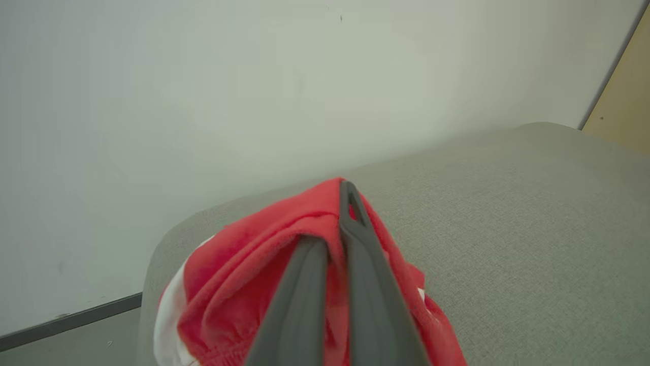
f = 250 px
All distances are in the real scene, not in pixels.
The estimated distance from the spot at pixel (281, 57) to the spot at pixel (281, 168) is two hundred eighteen millimetres.
The spot at pixel (570, 340) is at a depth of one hundred ninety-two millimetres.
Of the spot at pixel (106, 36) and the spot at pixel (281, 168), the one sitting further away is the spot at pixel (281, 168).
Comparing the spot at pixel (166, 209) and the spot at pixel (100, 87), the smaller distance from the camera belongs to the spot at pixel (100, 87).
Going straight from the spot at pixel (166, 209) to the spot at pixel (61, 123) covers two hundred sixteen millimetres.
The spot at pixel (61, 123) appears at a camera distance of three hundred forty millimetres.
The distance from the camera to the spot at pixel (281, 57) is three hundred ninety millimetres.
